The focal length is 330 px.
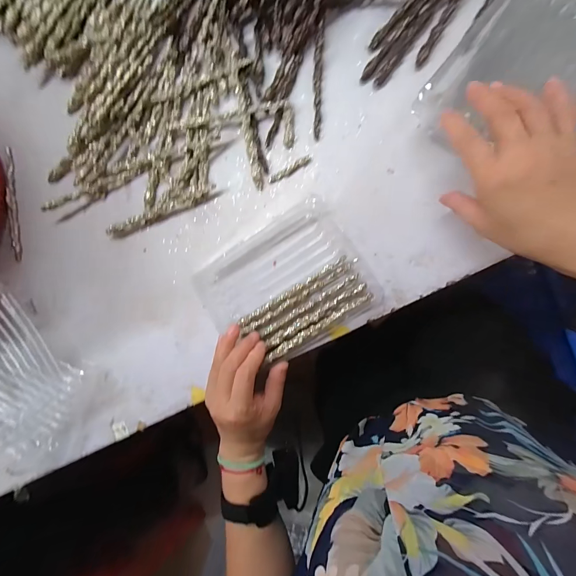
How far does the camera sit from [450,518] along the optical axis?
0.220 metres

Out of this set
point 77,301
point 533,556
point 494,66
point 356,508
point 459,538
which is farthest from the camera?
point 77,301

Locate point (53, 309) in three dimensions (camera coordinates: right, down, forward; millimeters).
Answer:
(-315, 29, 436)

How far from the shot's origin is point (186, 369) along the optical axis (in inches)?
16.24

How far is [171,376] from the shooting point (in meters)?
0.416

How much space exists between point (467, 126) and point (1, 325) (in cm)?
57.0

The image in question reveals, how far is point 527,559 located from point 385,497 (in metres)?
0.091

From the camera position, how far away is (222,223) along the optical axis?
1.325ft

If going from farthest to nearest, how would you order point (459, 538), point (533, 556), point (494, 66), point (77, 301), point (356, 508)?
point (77, 301), point (494, 66), point (356, 508), point (459, 538), point (533, 556)

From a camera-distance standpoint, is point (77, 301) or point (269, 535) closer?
point (269, 535)

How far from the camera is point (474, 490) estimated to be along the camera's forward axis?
0.225 meters

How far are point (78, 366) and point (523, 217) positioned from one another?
1.706ft

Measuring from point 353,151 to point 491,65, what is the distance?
0.163 m

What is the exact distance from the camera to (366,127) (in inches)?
14.72

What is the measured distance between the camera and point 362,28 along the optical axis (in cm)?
37.3

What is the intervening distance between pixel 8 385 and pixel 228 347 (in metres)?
0.304

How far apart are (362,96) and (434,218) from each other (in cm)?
16.3

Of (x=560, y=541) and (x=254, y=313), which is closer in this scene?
(x=560, y=541)

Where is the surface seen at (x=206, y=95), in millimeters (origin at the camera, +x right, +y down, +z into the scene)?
(-100, -236, 399)

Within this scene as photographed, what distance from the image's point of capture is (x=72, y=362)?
1.418 feet

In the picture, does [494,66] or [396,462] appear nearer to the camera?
[396,462]

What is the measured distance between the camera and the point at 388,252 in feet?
1.216

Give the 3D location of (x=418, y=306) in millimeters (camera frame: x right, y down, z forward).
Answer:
(193, 28, 482)
